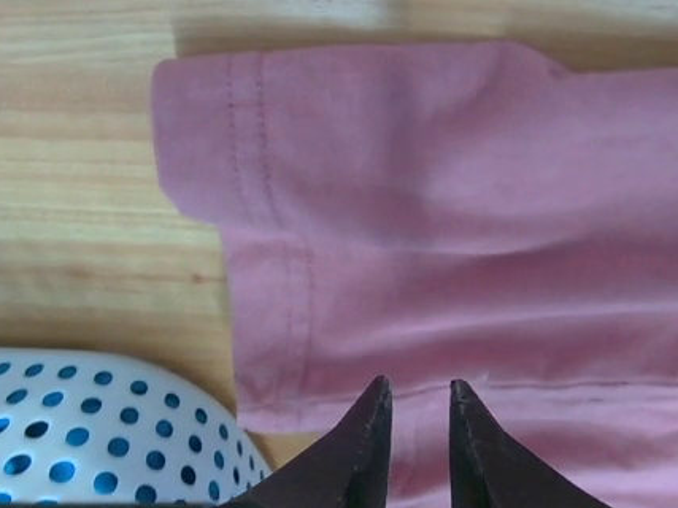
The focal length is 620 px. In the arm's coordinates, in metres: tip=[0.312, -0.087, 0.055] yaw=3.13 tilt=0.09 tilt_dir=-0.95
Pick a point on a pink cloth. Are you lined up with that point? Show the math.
Pink cloth: pixel (661, 264)
Where the gripper would land: (425, 307)
Gap right in the image ≈ 0.060 m
Gap up in the image ≈ 0.017 m
Image right, in the arm's axes = (cos(yaw), sin(yaw)) = (cos(3.13), sin(3.13)) = (-1.000, 0.012)
Image up, in the arm's axes = (-sin(yaw), cos(yaw)) = (-0.012, -1.000)
Move = gap right × image right + gap up × image up = 0.060 × (-1.000, 0.012) + 0.017 × (-0.012, -1.000) = (-0.060, -0.016) m
Goal = tip + move = (0.312, -0.087) + (-0.060, -0.016) = (0.252, -0.103) m
Length of the move = √((-0.060)² + (-0.016)²) = 0.062 m
Lined up (within 0.02 m)? 0.062 ≥ 0.02, so no
